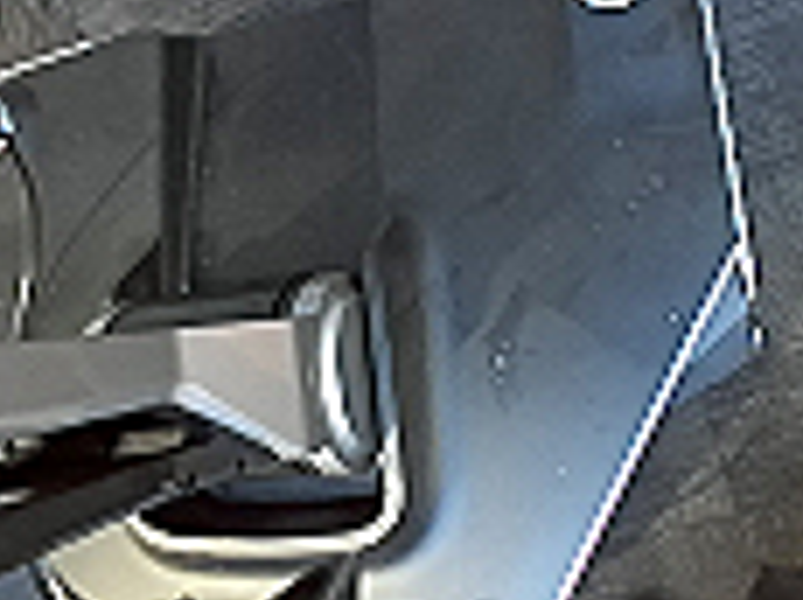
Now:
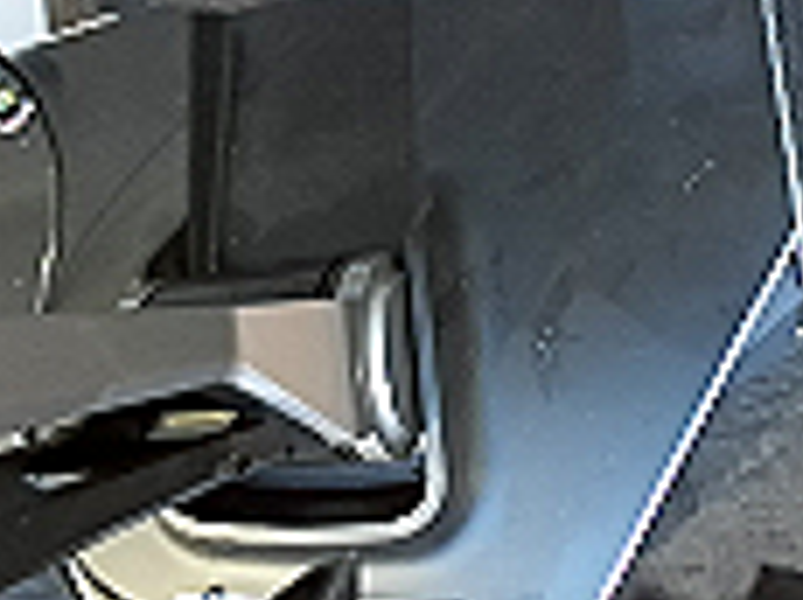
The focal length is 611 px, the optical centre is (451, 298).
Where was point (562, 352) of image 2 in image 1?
[518, 365]
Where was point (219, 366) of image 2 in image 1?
[163, 387]
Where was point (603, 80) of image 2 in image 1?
[553, 100]
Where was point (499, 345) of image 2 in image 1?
[456, 358]
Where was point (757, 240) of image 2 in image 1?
[702, 253]
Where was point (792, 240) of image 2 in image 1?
[735, 253]
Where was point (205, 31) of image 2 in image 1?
[178, 54]
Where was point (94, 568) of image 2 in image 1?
[72, 583]
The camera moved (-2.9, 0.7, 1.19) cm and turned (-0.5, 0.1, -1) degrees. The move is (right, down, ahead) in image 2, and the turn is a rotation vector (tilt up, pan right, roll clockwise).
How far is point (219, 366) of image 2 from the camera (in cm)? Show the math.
Match in image 1: (163, 387)
Lens distortion: small
Corrected for the turn = (163, 387) rotated by (0.5, -0.1, 1) degrees = (161, 377)
Parallax in x = 161 - 219 = -58 px
Pixels from centre = 161 - 451 = -290 px
Depth = (focal length * move right - pixels from centre * move ahead) / parallax = (611 * (-2.9) - (-290) * 1.19) / (-58) = (-1771.9 - (-345.1)) / (-58) = -1426.8 / (-58) = 24.6 cm
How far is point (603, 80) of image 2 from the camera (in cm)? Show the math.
Match in image 1: (553, 100)
Lens distortion: small
Corrected for the turn = (553, 100) rotated by (0.5, -0.1, 1) degrees = (556, 96)
Parallax in x = 556 - 603 = -47 px
Pixels from centre = 556 - 451 = 105 px
Depth = (focal length * move right - pixels from centre * move ahead) / parallax = (611 * (-2.9) - 105 * 1.19) / (-47) = (-1771.9 - 124.95) / (-47) = -1896.85 / (-47) = 40.4 cm
